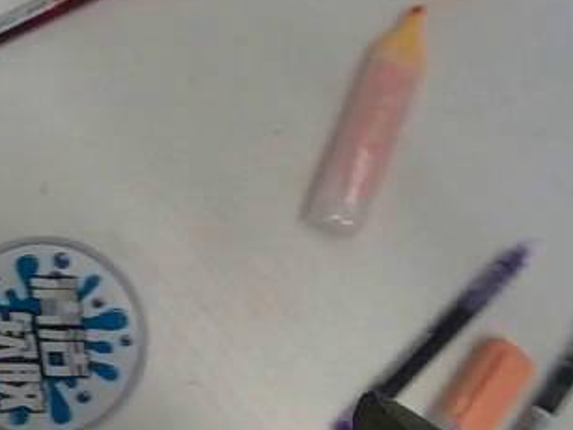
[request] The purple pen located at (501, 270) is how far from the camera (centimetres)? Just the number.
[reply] 31.4
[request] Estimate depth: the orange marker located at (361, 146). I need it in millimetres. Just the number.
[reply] 298
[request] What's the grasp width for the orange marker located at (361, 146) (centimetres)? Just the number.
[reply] 2.4
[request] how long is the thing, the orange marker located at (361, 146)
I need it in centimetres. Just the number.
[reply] 10.4
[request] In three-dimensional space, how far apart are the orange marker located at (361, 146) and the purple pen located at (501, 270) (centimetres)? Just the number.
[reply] 8.2
